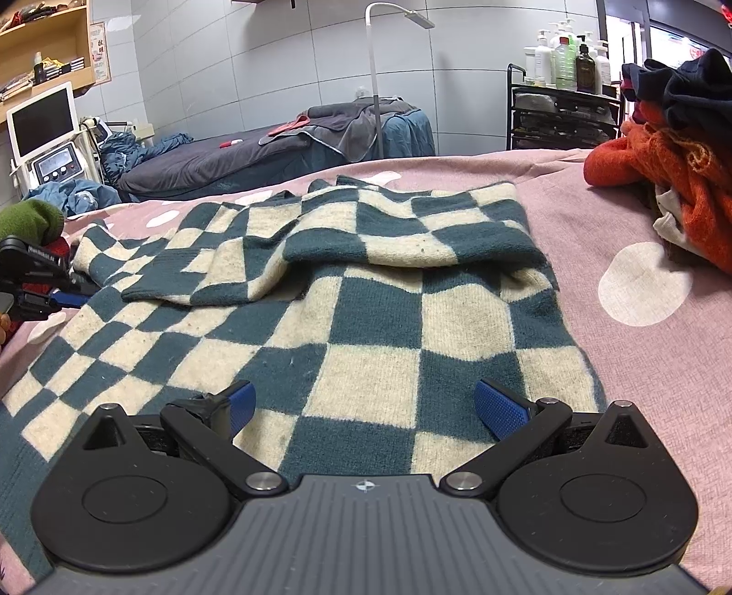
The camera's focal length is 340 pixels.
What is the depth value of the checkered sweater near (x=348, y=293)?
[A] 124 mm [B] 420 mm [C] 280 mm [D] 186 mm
[D]
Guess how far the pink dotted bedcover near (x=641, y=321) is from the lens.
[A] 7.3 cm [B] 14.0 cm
[B]
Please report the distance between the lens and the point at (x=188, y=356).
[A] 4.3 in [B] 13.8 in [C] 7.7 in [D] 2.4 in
[C]
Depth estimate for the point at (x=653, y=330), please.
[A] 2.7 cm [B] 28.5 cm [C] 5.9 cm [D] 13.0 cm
[D]
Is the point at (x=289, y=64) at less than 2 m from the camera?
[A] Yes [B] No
[A]
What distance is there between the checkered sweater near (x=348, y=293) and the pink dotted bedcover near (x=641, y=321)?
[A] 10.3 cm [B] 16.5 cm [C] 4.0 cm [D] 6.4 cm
[B]
